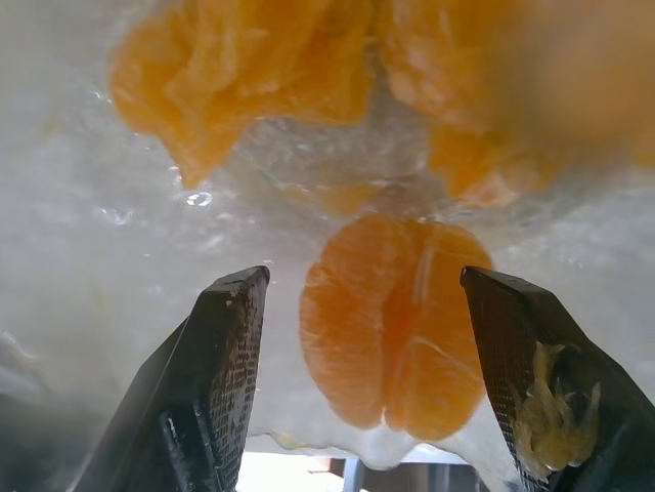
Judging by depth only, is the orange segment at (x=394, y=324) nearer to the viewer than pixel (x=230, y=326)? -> no
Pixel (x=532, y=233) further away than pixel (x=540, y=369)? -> yes
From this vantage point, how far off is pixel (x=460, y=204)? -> The distance between the lens and pixel (x=460, y=204) is 103 millimeters.
